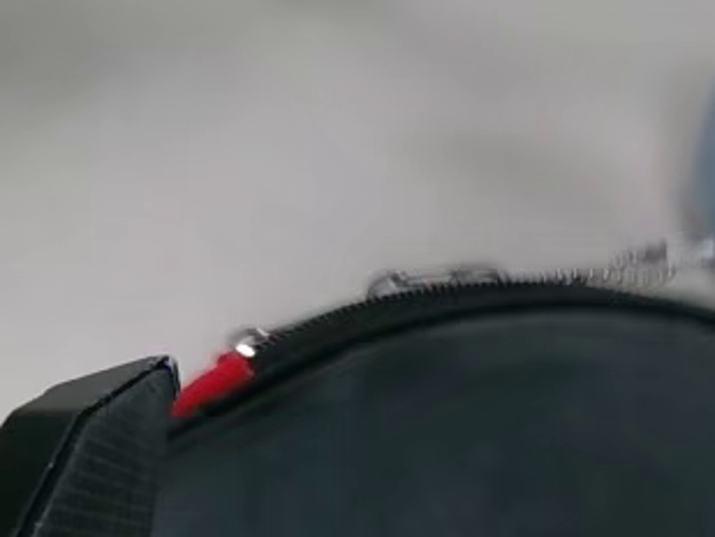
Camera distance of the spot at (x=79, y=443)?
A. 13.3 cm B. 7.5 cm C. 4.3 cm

B

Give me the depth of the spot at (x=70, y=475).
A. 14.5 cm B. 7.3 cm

B

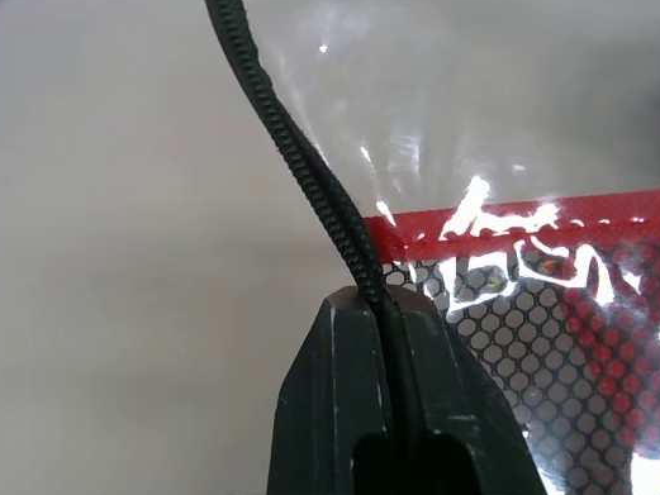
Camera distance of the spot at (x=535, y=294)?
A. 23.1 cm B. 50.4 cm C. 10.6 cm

C

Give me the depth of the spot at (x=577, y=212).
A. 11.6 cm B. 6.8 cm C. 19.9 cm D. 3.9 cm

A

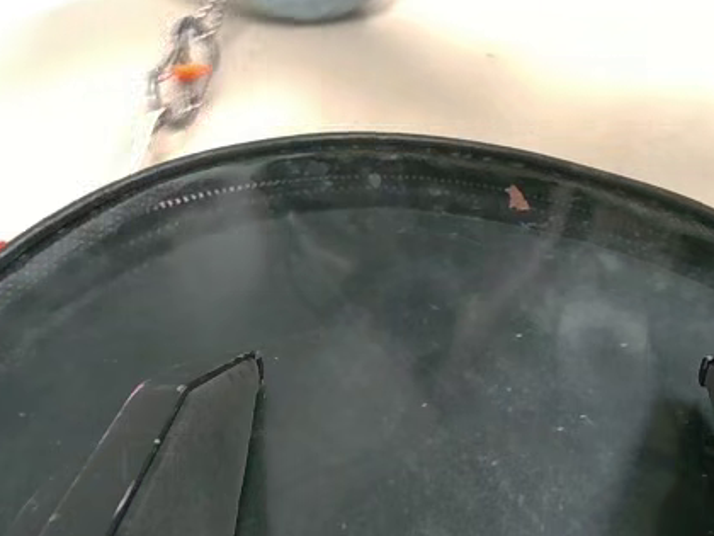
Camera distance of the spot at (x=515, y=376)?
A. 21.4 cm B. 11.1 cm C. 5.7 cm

B

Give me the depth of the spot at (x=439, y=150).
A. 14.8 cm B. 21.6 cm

A

